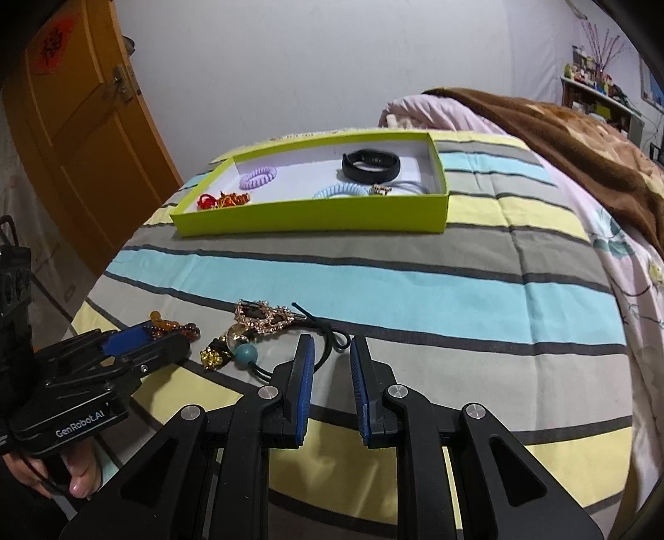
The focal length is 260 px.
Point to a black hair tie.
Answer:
[328, 340]

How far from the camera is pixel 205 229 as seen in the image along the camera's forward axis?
0.24 metres

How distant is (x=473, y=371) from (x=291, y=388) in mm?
95

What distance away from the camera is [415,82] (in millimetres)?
1014

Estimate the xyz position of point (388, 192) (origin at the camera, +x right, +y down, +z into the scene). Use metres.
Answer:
(0.055, -0.081, 0.228)

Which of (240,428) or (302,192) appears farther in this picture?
(302,192)

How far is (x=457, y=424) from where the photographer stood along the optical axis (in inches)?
2.58

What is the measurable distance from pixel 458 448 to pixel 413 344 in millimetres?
75

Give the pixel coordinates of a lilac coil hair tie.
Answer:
(257, 177)

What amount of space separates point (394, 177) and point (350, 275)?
13.2 centimetres

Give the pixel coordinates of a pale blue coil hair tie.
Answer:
(337, 190)

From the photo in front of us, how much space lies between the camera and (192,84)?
0.84 metres

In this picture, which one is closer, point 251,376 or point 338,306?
point 251,376

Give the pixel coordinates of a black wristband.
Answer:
[372, 164]

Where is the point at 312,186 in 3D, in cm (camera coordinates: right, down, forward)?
(-2.0, -10.1, 26.7)

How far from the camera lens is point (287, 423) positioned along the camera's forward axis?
0.07 meters

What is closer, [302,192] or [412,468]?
[412,468]

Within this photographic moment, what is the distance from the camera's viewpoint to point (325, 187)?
25.7 cm

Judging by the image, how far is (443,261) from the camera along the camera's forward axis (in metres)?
0.16

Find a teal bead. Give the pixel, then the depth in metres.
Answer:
(246, 353), 0.136 metres

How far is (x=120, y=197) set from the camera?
0.87 metres

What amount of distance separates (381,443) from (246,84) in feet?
4.51
